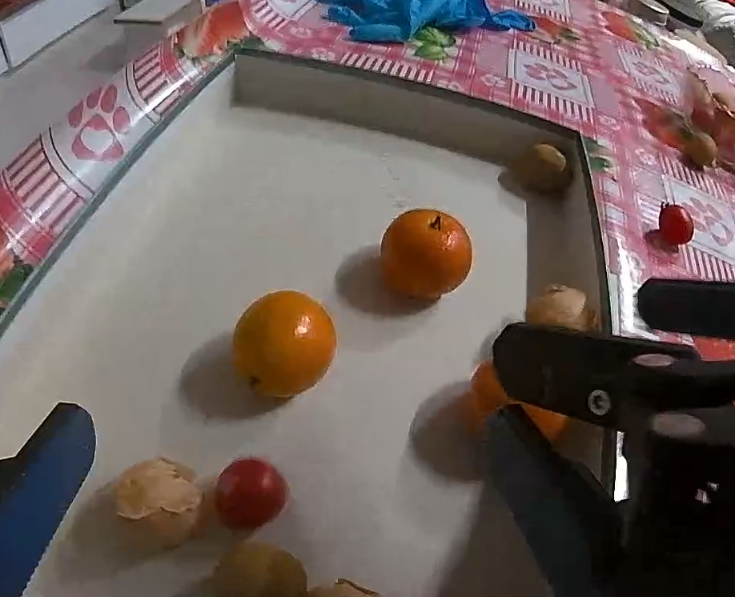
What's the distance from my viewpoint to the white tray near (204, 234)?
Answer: Approx. 214 millimetres
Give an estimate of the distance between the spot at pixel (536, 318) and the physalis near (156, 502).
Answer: Approx. 149 millimetres
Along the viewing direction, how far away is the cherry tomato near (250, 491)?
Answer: Approx. 136 millimetres
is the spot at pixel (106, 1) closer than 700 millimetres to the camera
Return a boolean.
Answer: False
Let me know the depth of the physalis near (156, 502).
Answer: Approx. 123 millimetres
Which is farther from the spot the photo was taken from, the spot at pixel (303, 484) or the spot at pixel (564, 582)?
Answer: The spot at pixel (303, 484)
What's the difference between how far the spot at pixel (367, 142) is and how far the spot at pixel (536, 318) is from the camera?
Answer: Approx. 80 millimetres
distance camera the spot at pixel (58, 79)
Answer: Approx. 1178 millimetres
